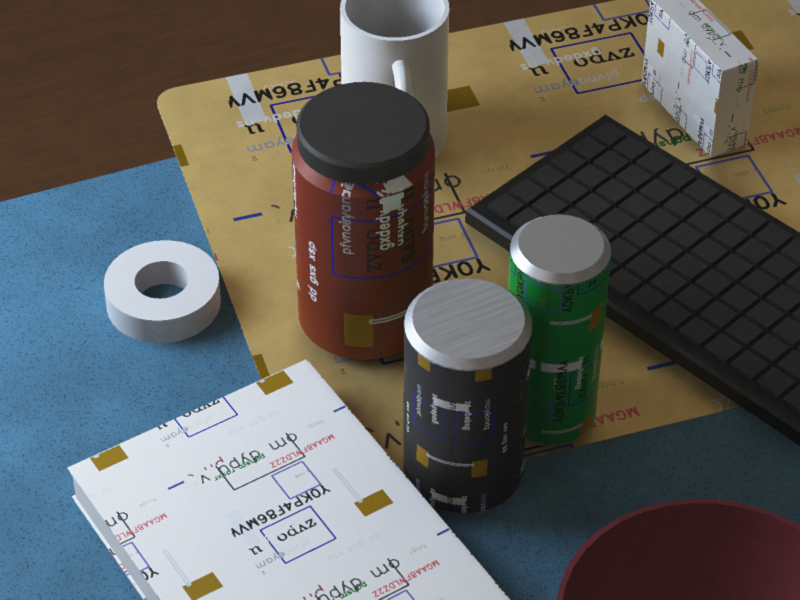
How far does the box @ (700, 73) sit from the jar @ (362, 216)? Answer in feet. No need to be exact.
1 foot
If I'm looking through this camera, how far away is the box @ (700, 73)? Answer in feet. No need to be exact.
5 feet
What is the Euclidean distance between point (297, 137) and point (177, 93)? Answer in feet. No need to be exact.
1 foot
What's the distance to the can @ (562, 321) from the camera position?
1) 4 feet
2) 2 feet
1)
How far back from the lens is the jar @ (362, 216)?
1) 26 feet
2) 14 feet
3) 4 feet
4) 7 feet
3)
